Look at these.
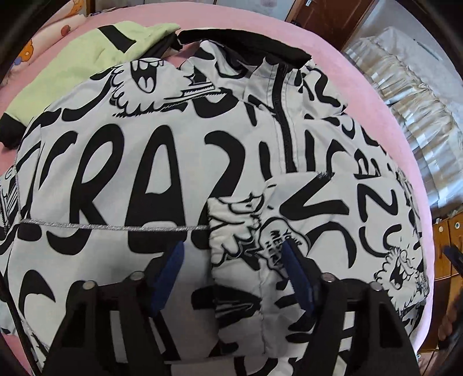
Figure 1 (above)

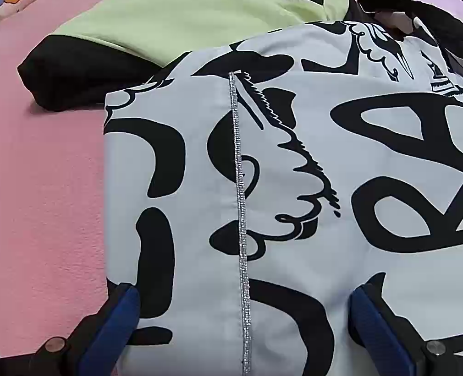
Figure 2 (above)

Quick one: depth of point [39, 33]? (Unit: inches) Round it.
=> Roughly 13 inches from the viewpoint.
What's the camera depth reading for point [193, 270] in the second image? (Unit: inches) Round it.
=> Around 4 inches.
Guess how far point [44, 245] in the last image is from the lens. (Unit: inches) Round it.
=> Somewhere near 5 inches.
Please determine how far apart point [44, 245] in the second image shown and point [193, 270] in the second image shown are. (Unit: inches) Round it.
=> Somewhere around 4 inches.
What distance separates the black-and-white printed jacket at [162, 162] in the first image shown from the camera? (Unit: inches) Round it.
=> Its depth is about 5 inches.
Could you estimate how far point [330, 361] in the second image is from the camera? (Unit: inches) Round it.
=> Roughly 3 inches from the viewpoint.
